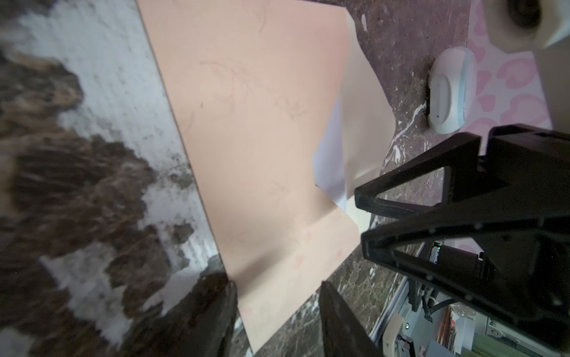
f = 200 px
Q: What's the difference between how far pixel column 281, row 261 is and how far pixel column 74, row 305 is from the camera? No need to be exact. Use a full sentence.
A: Taking pixel column 74, row 305 as the reference, pixel column 281, row 261 is farther away by 56mm.
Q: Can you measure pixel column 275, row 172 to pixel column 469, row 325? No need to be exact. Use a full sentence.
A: The distance of pixel column 275, row 172 from pixel column 469, row 325 is about 986mm.
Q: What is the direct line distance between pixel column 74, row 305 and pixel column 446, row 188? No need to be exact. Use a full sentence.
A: The vector from pixel column 74, row 305 to pixel column 446, row 188 has a length of 189mm.
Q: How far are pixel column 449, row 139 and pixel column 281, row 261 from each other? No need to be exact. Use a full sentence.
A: The straight-line distance between pixel column 449, row 139 and pixel column 281, row 261 is 130mm.
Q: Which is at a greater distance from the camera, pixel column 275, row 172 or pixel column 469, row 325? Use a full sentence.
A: Of pixel column 275, row 172 and pixel column 469, row 325, the more remote from the camera is pixel column 469, row 325.
